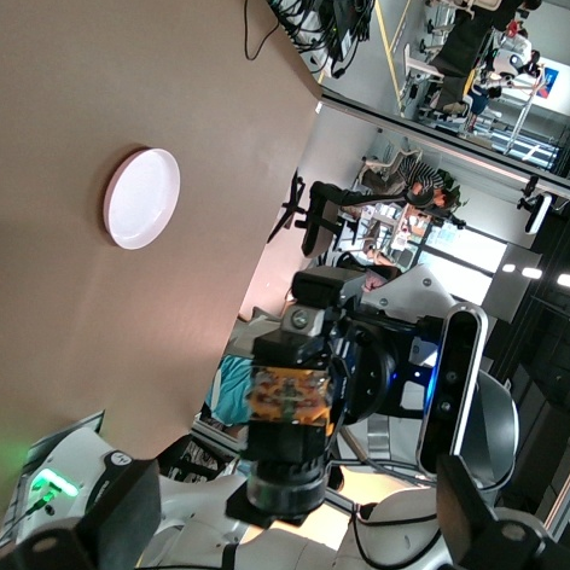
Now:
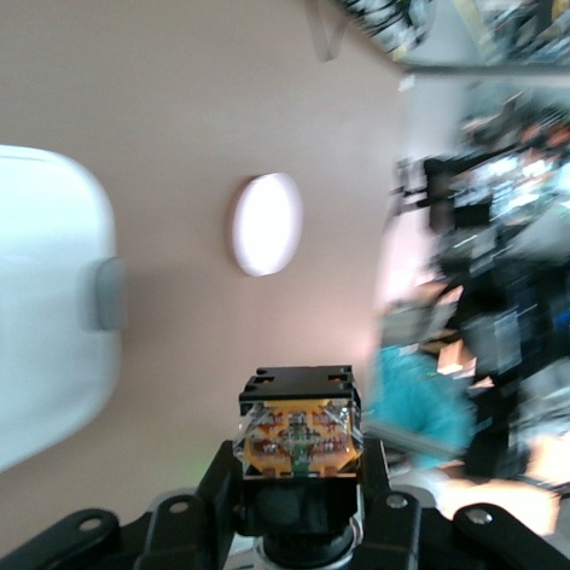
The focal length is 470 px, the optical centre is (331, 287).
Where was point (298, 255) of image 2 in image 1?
[169, 238]
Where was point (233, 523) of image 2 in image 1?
on the gripper
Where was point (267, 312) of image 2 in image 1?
[120, 286]
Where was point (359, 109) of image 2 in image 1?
[268, 115]
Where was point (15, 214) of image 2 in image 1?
out of view
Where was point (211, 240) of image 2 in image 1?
[78, 196]
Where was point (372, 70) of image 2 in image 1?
[290, 84]
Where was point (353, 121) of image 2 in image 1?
[259, 124]
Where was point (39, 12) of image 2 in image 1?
out of view
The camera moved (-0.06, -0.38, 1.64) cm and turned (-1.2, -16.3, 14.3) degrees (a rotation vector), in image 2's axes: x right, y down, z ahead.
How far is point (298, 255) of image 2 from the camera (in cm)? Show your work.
Same point in image 1: (169, 238)
Lens distortion: small
Without the rotation = (169, 238) rotated by (1.2, 16.3, -14.3) degrees = (300, 254)
Parallax in x = 300 − 298 = 2 px, too small to triangulate
Depth by eye ≈ 102.6 cm
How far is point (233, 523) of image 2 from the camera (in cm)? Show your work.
Same point in image 1: it moves with the camera, so can't triangulate
Depth by eye ≈ 14.2 cm
